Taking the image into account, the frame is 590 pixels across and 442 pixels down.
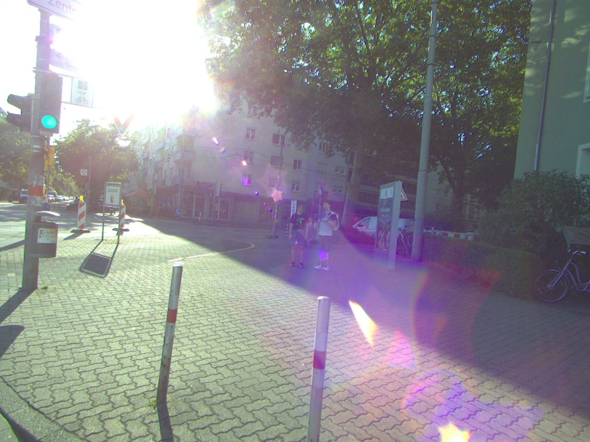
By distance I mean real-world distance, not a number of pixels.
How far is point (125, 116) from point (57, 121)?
3.12ft

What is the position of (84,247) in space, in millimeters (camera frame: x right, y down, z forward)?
(-5829, 704, 9864)

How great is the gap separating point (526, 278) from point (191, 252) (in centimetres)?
839

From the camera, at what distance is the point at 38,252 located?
5010 millimetres

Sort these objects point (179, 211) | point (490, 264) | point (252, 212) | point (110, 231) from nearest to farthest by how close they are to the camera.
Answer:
point (490, 264)
point (110, 231)
point (179, 211)
point (252, 212)

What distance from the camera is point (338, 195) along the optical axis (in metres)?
53.8

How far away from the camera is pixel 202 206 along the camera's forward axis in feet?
171

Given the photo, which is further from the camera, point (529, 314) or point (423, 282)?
point (423, 282)

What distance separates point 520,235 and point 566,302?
188 cm

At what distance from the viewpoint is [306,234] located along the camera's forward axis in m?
9.46

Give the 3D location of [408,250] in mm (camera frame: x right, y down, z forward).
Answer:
(4252, 1085, 13849)

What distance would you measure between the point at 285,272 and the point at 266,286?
1906 mm

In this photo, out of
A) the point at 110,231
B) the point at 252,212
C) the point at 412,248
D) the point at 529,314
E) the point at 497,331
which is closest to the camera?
the point at 497,331

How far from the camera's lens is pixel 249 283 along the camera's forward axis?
22.8 feet

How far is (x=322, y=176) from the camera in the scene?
5156 cm

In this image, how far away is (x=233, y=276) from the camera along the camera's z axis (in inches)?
300

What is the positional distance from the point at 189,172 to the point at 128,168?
7.15 metres

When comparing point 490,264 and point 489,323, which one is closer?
point 489,323

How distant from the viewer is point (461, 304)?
22.1 feet

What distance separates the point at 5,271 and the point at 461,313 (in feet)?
26.7

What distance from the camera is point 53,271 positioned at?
6784mm

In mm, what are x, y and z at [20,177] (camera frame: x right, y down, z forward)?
(-51671, -7946, 67084)

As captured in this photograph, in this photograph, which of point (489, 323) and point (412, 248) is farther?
point (412, 248)
